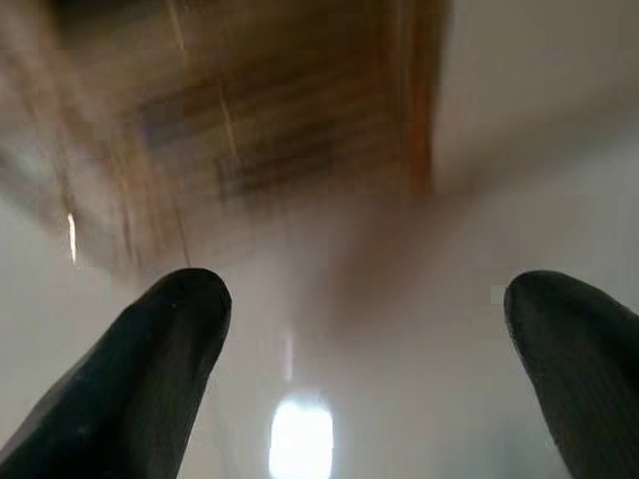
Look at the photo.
Pixel (581, 153) is at a depth of 87 centimetres.
Pixel (430, 212) sits 86 centimetres from the camera.
The camera sees pixel (360, 276) at a depth of 84 centimetres.
Pixel (568, 232) is at a depth of 83 centimetres.
Pixel (260, 217) appears at a camera distance of 87 centimetres.
A string stretched from pixel (568, 232) to pixel (559, 152) would measure 16 centimetres.
